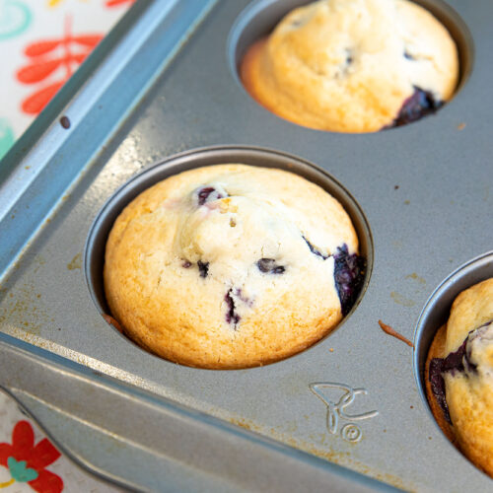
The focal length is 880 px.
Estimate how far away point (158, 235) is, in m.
0.21
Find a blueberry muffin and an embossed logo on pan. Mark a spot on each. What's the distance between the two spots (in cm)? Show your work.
Blueberry muffin: pixel (232, 266), depth ~ 20.3 cm
Embossed logo on pan: pixel (340, 409), depth ~ 18.8 cm
Offset in the image plane ~ 3.8 cm
Depth offset = 20.3 - 18.8 = 1.5 cm
Total distance = sqrt(offset in the image plane**2 + depth offset**2) = sqrt(3.8**2 + 1.5**2) = 4.1 cm
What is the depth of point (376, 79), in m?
0.24
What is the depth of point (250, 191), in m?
0.22
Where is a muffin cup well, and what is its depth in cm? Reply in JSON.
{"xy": [210, 160], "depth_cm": 23.7}
